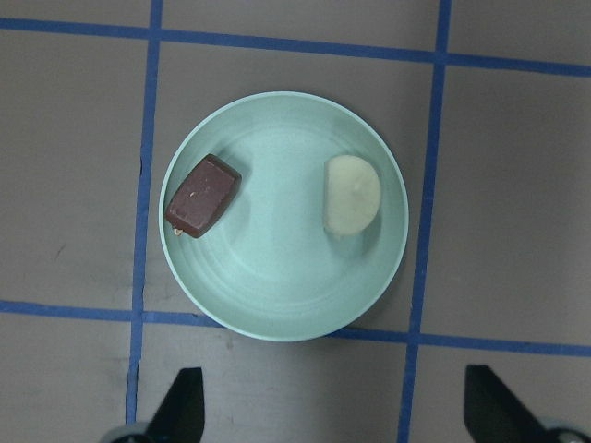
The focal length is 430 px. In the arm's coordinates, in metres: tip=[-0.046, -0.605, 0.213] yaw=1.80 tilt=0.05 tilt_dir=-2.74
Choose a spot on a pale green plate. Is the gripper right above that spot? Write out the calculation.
Pale green plate: pixel (265, 272)
Going straight down, the gripper lands at: (314, 276)
Offset right in the image ≈ -0.042 m
Offset up in the image ≈ 0.004 m
Image right, in the arm's axes = (cos(yaw), sin(yaw)) = (cos(1.80), sin(1.80)) = (-0.227, 0.974)
Image up, in the arm's axes = (-sin(yaw), cos(yaw)) = (-0.974, -0.227)
Move = offset right × image right + offset up × image up = -0.042 × (-0.227, 0.974) + 0.004 × (-0.974, -0.227) = (0.006, -0.042) m
Goal = tip + move = (-0.046, -0.605) + (0.006, -0.042) = (-0.040, -0.647) m
Length of the move = √(0.006² + (-0.042)²) = 0.042 m
Lined up (within 0.02 m)? 0.042 ≥ 0.02, so no
